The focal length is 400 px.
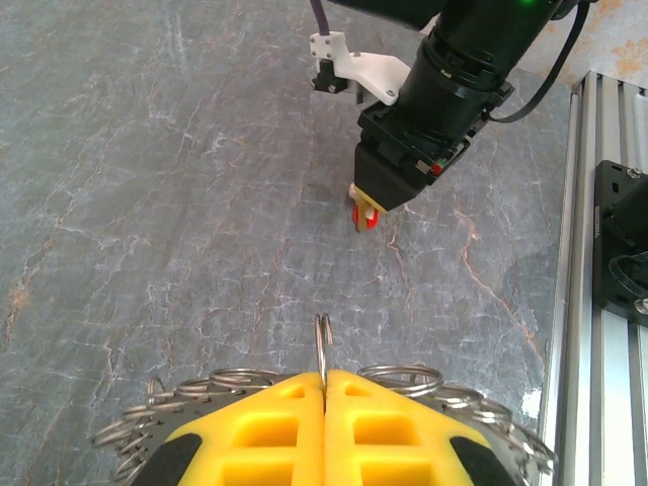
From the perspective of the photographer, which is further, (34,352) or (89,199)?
(89,199)

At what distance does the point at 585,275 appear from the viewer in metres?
0.350

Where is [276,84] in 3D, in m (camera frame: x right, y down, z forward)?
(-0.048, -0.180, 0.449)

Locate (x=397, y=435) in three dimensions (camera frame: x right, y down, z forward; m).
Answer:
(0.014, 0.035, 0.072)

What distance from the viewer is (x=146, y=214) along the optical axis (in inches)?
12.77

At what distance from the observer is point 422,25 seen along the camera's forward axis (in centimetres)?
22.0

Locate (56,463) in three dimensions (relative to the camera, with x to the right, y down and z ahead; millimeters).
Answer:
(-147, 123, 221)

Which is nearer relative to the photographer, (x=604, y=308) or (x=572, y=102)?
(x=604, y=308)

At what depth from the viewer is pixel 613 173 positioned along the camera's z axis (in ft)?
1.414

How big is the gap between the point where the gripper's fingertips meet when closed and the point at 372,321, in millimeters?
209

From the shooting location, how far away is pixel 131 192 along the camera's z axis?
13.16 inches

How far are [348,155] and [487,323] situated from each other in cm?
20.2

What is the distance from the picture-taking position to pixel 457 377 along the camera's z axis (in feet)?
0.925

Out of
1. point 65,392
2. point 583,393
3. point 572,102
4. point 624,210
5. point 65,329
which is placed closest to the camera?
point 65,392

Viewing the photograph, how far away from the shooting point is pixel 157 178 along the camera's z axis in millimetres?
347

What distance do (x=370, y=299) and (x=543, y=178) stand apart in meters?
0.254

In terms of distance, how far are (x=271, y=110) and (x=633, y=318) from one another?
384 mm

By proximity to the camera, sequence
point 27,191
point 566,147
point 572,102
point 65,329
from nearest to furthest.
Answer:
point 65,329, point 27,191, point 566,147, point 572,102

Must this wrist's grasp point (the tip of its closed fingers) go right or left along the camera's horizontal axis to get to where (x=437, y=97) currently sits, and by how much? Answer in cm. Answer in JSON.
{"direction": "right", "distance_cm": 7.4}

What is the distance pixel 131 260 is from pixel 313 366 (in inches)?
6.17

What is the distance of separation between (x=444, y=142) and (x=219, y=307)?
19.7cm

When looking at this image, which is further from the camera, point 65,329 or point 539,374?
point 539,374

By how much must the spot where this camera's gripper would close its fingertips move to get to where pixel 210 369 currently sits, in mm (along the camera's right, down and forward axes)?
(-73, 48, 168)

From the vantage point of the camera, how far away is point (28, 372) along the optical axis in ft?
0.803

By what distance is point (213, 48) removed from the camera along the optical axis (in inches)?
18.64

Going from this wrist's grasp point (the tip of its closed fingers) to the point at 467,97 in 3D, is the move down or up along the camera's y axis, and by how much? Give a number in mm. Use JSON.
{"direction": "up", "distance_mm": 125}

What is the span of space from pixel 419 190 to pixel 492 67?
0.094 meters
